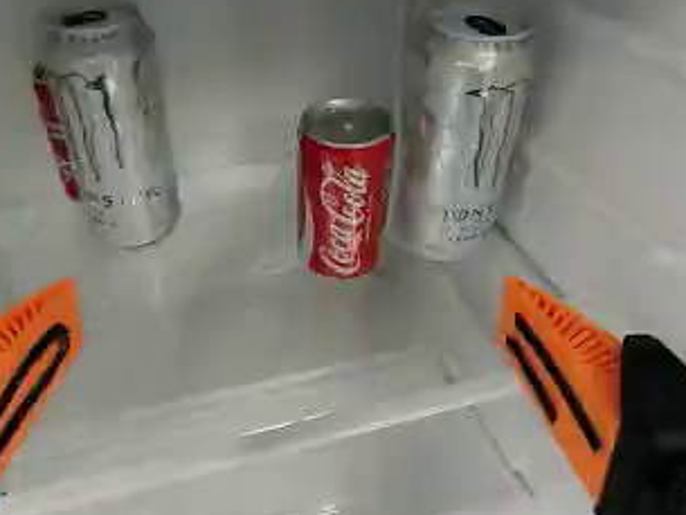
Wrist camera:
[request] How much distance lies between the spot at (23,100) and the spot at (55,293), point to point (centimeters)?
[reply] approximately 28.8 cm
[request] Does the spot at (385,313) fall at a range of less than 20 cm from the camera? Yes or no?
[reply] no
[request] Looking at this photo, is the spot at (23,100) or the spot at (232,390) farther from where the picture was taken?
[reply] the spot at (232,390)
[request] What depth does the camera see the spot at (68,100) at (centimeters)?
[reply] approximately 28.1 cm
